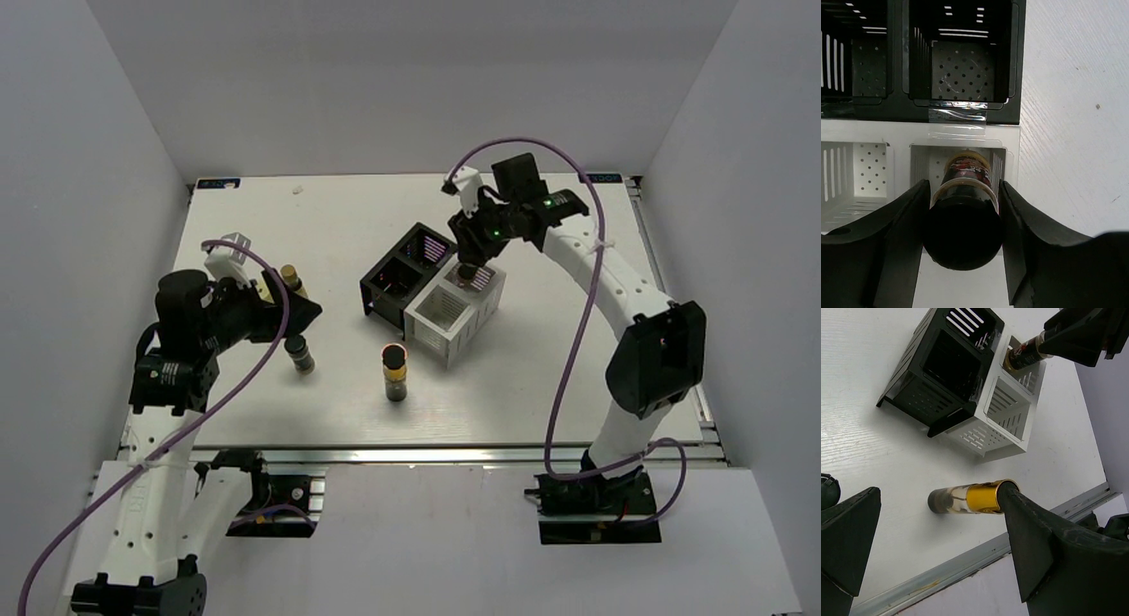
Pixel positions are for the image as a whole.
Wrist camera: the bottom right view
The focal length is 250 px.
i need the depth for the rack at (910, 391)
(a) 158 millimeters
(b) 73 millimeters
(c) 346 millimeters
c
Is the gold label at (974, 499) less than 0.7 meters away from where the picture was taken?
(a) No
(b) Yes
b
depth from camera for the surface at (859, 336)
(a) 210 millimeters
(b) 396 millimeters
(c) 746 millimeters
b
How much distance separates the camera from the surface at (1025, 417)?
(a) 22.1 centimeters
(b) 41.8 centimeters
b
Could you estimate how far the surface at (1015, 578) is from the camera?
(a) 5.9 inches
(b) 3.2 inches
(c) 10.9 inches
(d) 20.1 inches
d
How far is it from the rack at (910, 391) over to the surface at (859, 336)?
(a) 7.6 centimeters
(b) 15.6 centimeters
b
